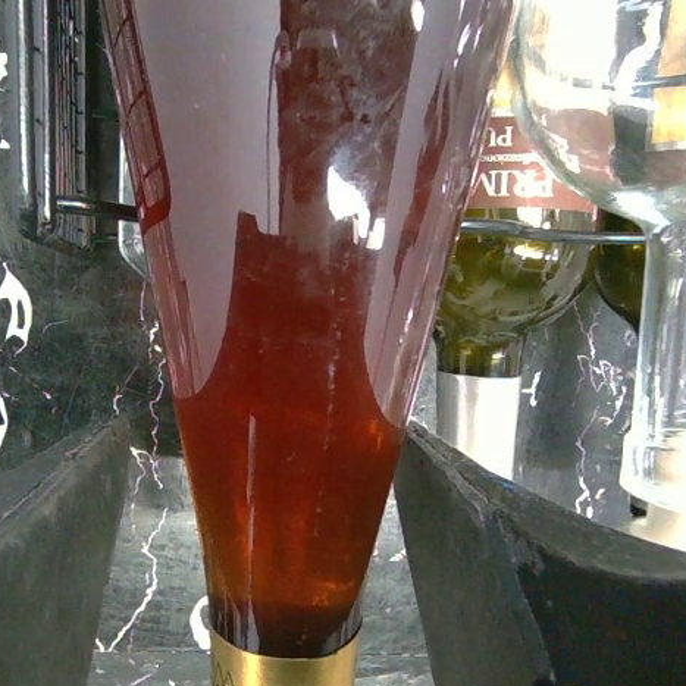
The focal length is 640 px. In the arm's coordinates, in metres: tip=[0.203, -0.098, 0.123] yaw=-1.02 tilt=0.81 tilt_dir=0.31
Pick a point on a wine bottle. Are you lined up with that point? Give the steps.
Wine bottle: pixel (514, 275)
Where the gripper would land if lowered straight down: (257, 434)
Gap right in the picture ≈ 0.094 m
Gap up in the picture ≈ 0.038 m
Picture right, in the arm's axes = (cos(yaw), sin(yaw)) = (cos(-1.02), sin(-1.02)) = (0.523, -0.852)
Picture up, in the arm's axes = (-sin(yaw), cos(yaw)) = (0.852, 0.523)
Move = gap right * picture right + gap up * picture up = 0.094 * (0.523, -0.852) + 0.038 * (0.852, 0.523) = (0.082, -0.060) m
New position = tip + move = (0.203, -0.098) + (0.082, -0.060) = (0.285, -0.158) m
Distance to move = sqrt(0.082^2 + (-0.060)^2) = 0.102 m
Lined up (within 0.02 m)? 0.102 >= 0.02, so no
